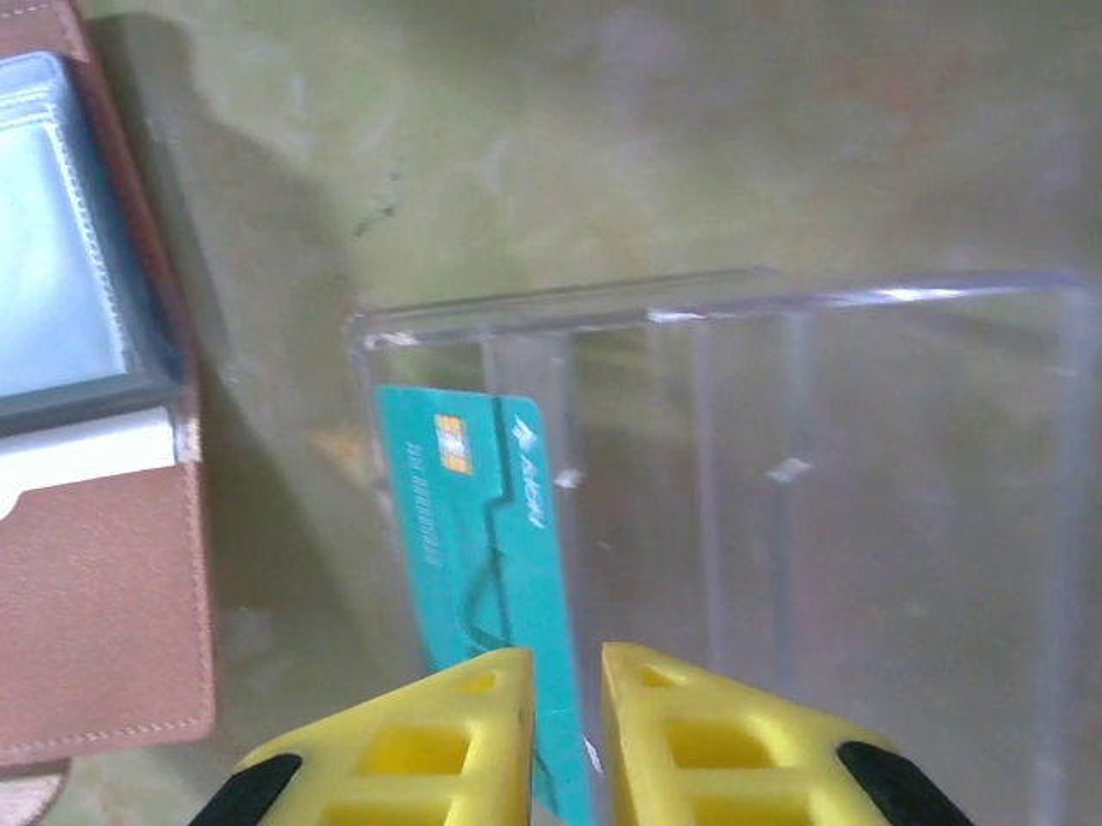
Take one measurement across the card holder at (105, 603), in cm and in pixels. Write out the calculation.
Actual span ≈ 13.9 cm
Edges: (107, 88), (107, 747)
Apparent span = 747 − 88 = 659 px
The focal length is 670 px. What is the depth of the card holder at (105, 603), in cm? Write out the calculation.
Depth = focal length × actual span ÷ apparent span = 670 × 13.9 ÷ 659 = 14.1 cm
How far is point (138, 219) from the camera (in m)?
0.144
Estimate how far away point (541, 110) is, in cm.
13.9
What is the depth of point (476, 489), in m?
0.124
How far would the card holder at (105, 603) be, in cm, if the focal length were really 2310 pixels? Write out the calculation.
Depth = focal length × actual span ÷ apparent span = 2310 × 13.9 ÷ 659 = 48.7 cm
